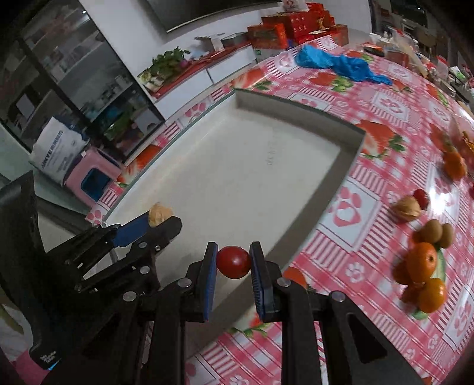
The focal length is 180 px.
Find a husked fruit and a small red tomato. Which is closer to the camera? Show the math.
Husked fruit: pixel (159, 213), depth ≈ 15.6 cm
Small red tomato: pixel (233, 261), depth ≈ 10.7 cm
Comparison: 10.7 < 15.6
Closer to the camera: small red tomato
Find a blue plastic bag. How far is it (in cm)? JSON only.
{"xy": [334, 63], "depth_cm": 27.1}
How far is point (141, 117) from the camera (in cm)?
120.2
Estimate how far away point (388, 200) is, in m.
0.142
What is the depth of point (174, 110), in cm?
132.4
